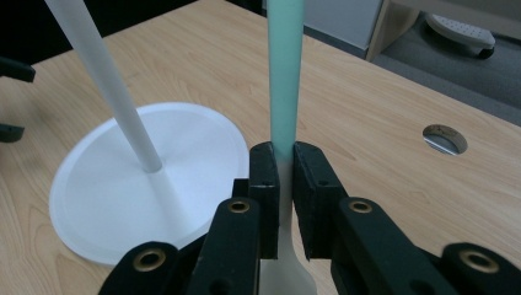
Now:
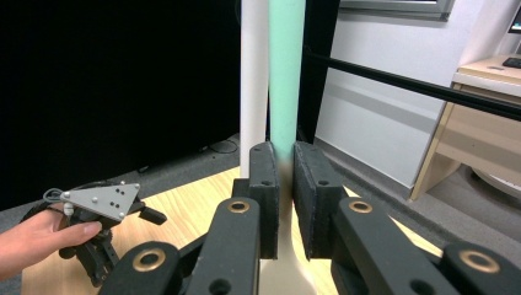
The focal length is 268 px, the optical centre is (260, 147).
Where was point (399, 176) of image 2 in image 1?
[354, 38]
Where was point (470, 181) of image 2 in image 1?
[423, 36]
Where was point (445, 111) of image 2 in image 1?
out of view
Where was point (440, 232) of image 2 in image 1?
hidden
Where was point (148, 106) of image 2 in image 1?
out of view
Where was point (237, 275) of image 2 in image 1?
on the gripper
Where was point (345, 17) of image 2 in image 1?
out of view
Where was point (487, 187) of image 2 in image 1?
[439, 39]
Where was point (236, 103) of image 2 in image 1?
out of view
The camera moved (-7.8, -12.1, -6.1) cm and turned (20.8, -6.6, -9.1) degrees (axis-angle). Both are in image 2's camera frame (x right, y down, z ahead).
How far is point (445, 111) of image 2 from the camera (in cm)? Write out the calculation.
Same point in image 1: out of view, so can't triangulate
Estimated depth ≈ 126.9 cm
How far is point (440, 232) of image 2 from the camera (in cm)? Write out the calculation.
Same point in image 1: hidden, so can't triangulate
Estimated depth ≈ 131.5 cm
